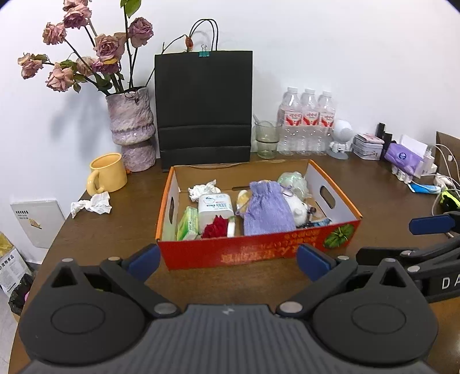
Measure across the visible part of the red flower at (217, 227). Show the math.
Actual size ≈ 3.6 cm
Endpoints: (205, 226), (227, 229)
Apparent size = √((227 - 205)² + (229 - 226)²) = 22 px
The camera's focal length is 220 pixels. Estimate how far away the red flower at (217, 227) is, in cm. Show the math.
Depth = focal length · actual size / apparent size = 220 · 3.6 / 22 = 36.0 cm
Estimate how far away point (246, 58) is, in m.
0.458
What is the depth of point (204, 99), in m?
0.513
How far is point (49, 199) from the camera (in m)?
0.730
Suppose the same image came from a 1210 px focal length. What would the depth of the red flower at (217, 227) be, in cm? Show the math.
Depth = focal length · actual size / apparent size = 1210 · 3.6 / 22 = 198.0 cm
